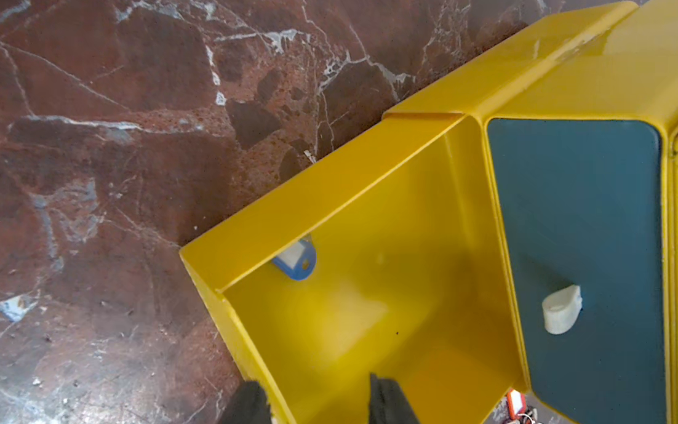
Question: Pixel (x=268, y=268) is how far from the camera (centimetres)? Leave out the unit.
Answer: 23.5

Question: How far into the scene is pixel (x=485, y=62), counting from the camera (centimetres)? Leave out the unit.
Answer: 27.9

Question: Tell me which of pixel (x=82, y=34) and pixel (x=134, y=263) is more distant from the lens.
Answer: pixel (x=134, y=263)

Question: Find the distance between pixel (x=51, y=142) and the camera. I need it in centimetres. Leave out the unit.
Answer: 16.2

